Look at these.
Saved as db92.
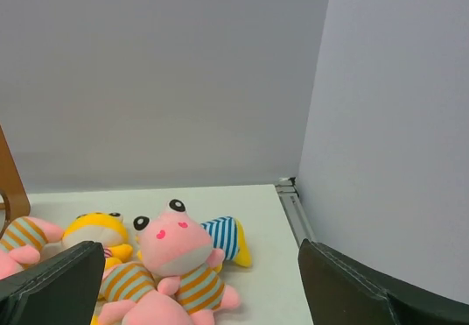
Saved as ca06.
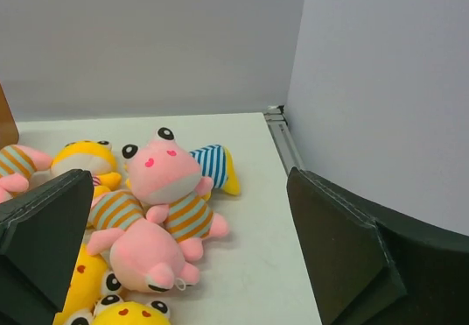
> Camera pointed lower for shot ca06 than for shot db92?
yes
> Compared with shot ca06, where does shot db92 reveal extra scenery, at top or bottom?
top
